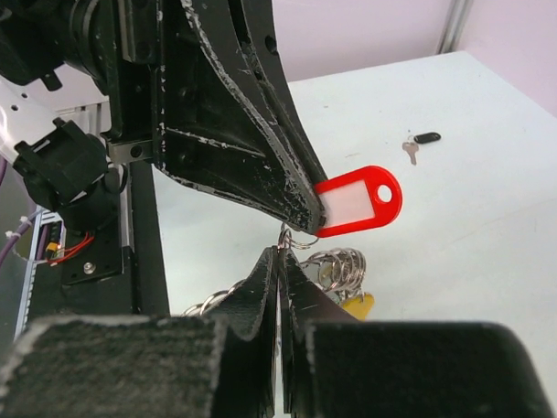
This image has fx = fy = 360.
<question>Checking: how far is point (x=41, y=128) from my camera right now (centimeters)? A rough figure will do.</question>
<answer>Looks like 38 centimeters.</answer>
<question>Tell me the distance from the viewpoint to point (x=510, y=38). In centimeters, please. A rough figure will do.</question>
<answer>68 centimeters from the camera.</answer>
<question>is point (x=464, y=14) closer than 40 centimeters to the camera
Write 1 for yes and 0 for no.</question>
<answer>0</answer>
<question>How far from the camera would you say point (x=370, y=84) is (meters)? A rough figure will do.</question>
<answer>I'd estimate 0.71 meters.</answer>
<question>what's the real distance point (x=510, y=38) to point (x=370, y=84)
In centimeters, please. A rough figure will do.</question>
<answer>approx 27 centimeters</answer>
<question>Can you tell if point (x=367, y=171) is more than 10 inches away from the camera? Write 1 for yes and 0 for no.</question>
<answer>0</answer>
